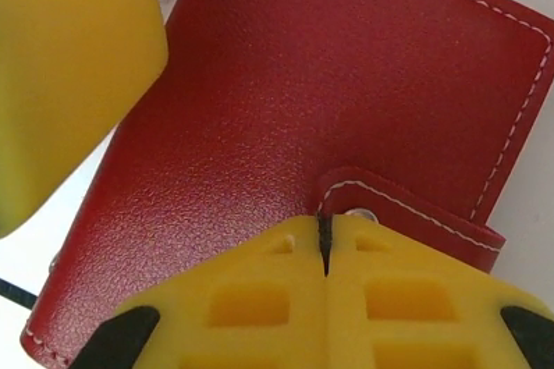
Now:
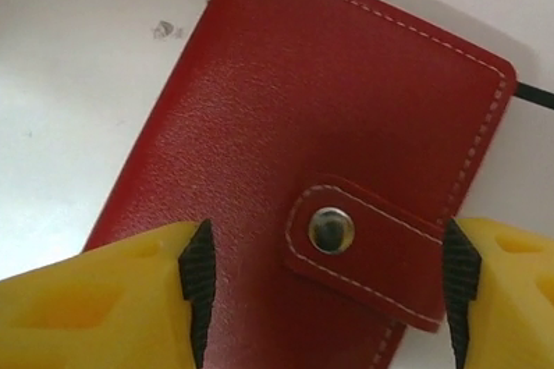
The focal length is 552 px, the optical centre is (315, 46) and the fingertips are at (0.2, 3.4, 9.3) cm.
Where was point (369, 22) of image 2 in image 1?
out of view
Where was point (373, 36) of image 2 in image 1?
out of view
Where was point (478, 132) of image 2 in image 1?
[520, 108]
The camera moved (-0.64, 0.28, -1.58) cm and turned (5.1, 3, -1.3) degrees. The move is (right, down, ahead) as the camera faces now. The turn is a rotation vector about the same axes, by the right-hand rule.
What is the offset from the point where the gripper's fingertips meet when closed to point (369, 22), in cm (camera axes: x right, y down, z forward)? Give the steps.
In image 1: out of view, so can't triangulate
Depth ≈ 12.8 cm
Right of the camera = (x - centre x) · depth / focal length = (369 - 315) · 12.8 / 552 = 1.3 cm
Down from the camera = (y - centre y) · depth / focal length = (22 - 46) · 12.8 / 552 = -0.6 cm
Offset = (right, down, depth) - fingertips = (1.3, -0.6, 12.8) - (0.2, 3.4, 9.3) = (1.1, -4.0, 3.5) cm
Is that point where the fingertips would close? no
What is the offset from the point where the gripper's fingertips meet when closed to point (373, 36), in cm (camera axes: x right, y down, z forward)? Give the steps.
In image 1: out of view, so can't triangulate
Depth ≈ 12.7 cm
Right of the camera = (x - centre x) · depth / focal length = (373 - 315) · 12.7 / 552 = 1.3 cm
Down from the camera = (y - centre y) · depth / focal length = (36 - 46) · 12.7 / 552 = -0.2 cm
Offset = (right, down, depth) - fingertips = (1.3, -0.2, 12.7) - (0.2, 3.4, 9.3) = (1.1, -3.6, 3.4) cm
Is that point where the fingertips would close? no
